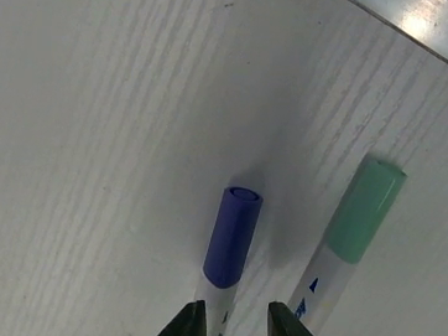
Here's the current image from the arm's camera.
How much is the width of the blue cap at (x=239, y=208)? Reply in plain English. 12 mm wide.
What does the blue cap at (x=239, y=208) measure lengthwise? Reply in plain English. Around 33 mm, longest side.
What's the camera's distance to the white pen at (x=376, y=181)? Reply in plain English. The white pen at (x=376, y=181) sits about 142 mm away.
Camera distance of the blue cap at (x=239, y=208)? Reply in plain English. Looks like 146 mm.
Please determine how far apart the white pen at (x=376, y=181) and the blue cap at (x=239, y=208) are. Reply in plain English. 41 mm or so.
